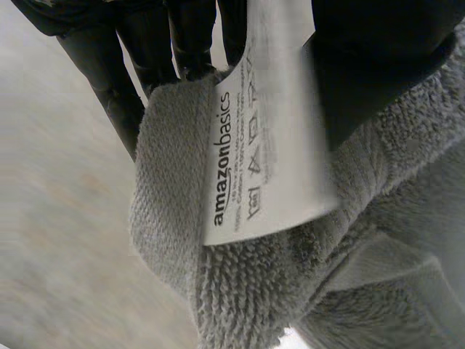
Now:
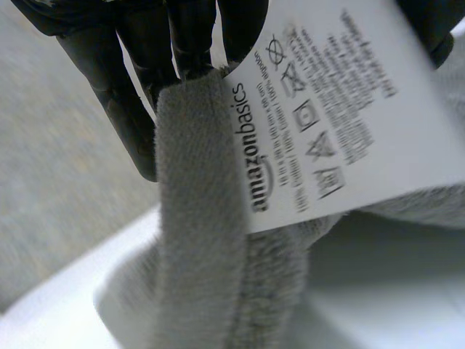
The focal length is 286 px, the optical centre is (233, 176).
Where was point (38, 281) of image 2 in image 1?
out of view
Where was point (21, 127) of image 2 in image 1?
[119, 268]
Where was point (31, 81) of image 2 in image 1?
[115, 229]
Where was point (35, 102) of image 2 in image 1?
[123, 244]
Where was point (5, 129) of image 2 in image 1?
[109, 275]
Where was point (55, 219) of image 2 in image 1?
[167, 332]
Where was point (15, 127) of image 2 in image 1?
[115, 270]
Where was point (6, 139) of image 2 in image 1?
[112, 283]
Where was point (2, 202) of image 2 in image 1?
[125, 334]
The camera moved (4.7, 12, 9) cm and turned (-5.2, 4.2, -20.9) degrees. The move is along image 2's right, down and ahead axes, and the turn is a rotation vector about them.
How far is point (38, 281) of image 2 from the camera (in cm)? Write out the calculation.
Same point in image 1: out of view, so can't triangulate
Depth ≈ 52.7 cm
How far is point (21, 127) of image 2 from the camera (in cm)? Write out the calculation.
Same point in image 1: (119, 268)
Lens distortion: small
Without the rotation = (119, 268) rotated by (5.2, -4.2, 20.9) degrees = (75, 193)
Disparity in y = 193 − 127 = 66 px
Pixels from centre = 193 − 176 = 17 px
Depth = (focal length × move down − pixels from centre × move ahead) / disparity = (286 × 12 − 17 × 9) / 66 = (3432 − 153) / 66 = 3279 / 66 = 49.7 cm
